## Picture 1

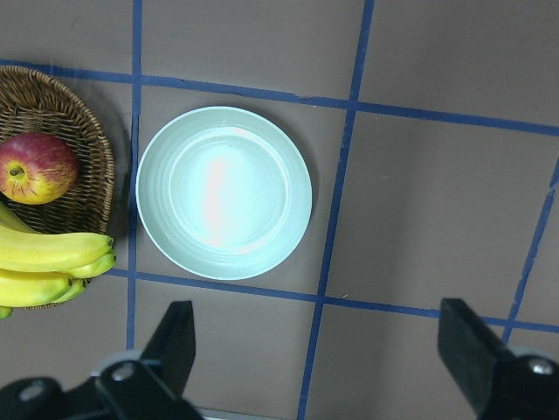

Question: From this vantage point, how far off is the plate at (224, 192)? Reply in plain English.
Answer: The camera's distance to the plate at (224, 192) comes out to 18.5 inches.

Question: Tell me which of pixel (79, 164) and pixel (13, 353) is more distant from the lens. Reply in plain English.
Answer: Of pixel (79, 164) and pixel (13, 353), the more remote from the camera is pixel (13, 353).

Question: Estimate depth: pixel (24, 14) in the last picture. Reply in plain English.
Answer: Pixel (24, 14) in the last picture lies at roughly 17.2 inches from the camera.

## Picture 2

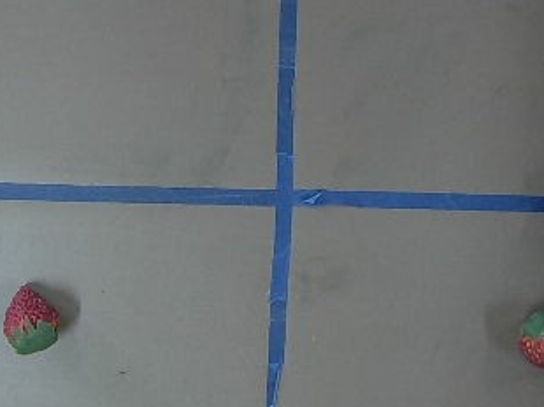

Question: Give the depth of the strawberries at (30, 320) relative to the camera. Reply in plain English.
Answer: Measured from the camera, the strawberries at (30, 320) are 17.7 inches away.

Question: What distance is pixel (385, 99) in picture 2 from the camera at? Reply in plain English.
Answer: From the lens, pixel (385, 99) in picture 2 is about 18.8 inches away.

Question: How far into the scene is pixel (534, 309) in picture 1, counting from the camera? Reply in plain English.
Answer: Pixel (534, 309) in picture 1 appears at a camera distance of 19.7 inches.

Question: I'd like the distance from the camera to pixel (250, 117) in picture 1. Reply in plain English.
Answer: The camera is separated from pixel (250, 117) in picture 1 by 17.1 inches.

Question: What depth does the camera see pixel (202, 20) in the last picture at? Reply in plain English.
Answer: Looking through the camera, pixel (202, 20) in the last picture is about 18.2 inches away.

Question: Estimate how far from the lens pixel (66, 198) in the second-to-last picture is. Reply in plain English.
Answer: The z-distance from the camera to pixel (66, 198) in the second-to-last picture is 19.0 inches.

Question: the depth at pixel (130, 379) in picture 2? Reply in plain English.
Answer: The distance between the lens and pixel (130, 379) in picture 2 is 19.2 inches.

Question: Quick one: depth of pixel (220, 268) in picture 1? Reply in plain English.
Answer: The distance from the camera to pixel (220, 268) in picture 1 is 19.1 inches.

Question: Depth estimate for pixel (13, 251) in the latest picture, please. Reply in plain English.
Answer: Seen from the camera, pixel (13, 251) in the latest picture lies at a depth of 18.6 inches.

